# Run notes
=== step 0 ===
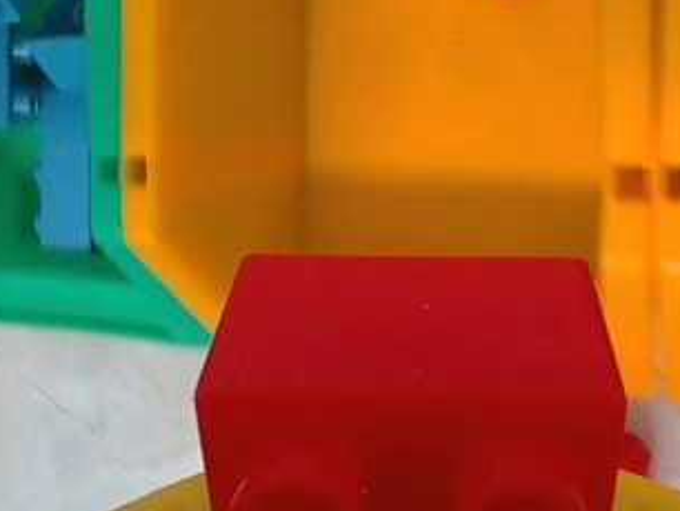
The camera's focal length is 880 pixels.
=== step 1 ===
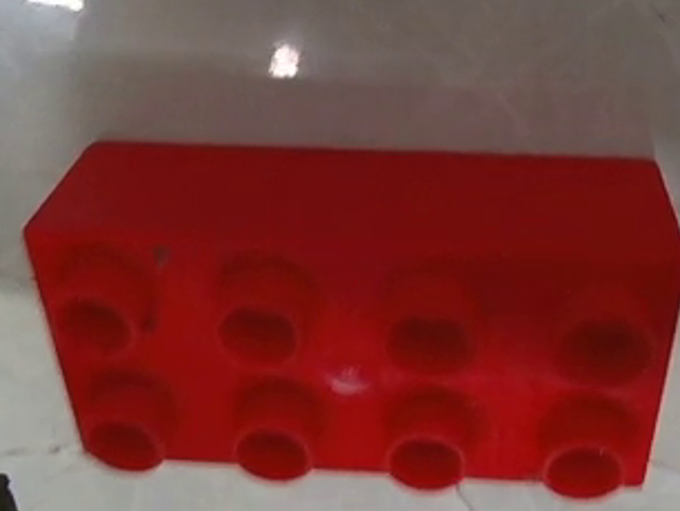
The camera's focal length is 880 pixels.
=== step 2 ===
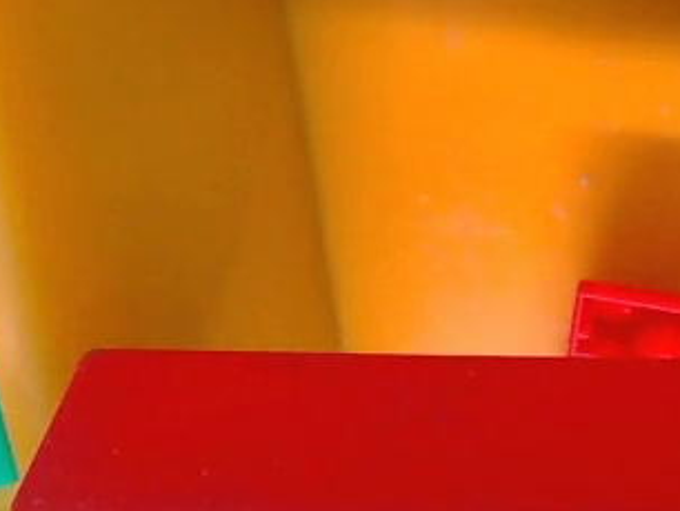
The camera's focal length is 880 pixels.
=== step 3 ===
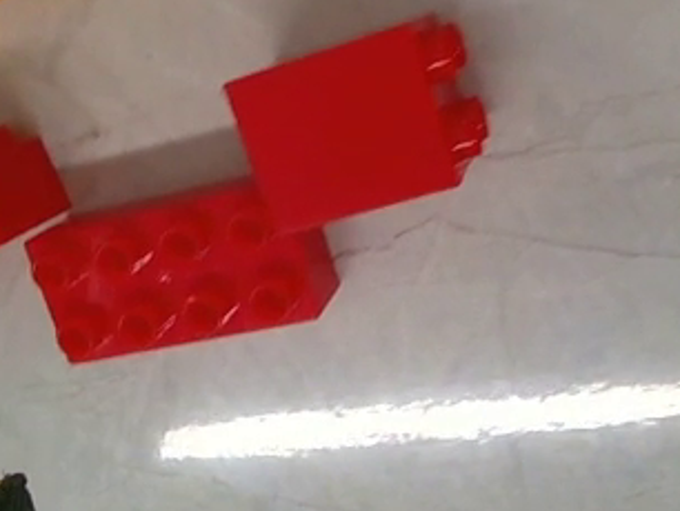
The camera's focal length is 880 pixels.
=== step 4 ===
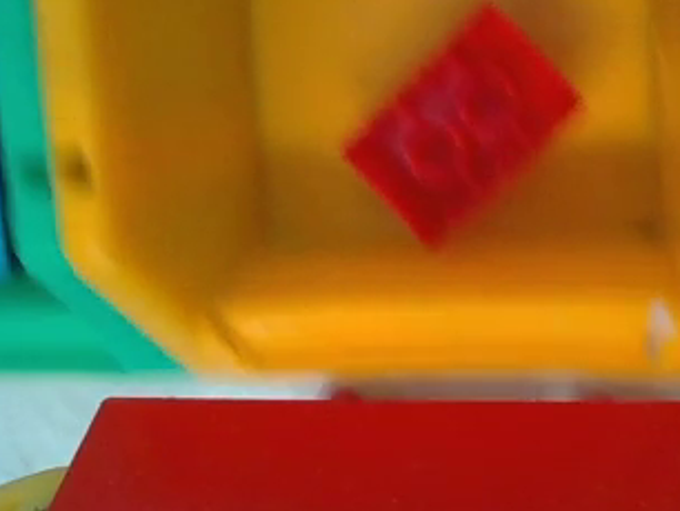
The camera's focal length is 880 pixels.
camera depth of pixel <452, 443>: 0.073 m
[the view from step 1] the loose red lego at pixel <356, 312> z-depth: 0.086 m
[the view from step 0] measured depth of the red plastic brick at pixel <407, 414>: 0.066 m
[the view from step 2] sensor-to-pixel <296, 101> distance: 0.157 m
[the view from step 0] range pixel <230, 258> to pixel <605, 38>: 0.120 m
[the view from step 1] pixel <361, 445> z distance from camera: 0.095 m
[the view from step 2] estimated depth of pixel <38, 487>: 0.072 m
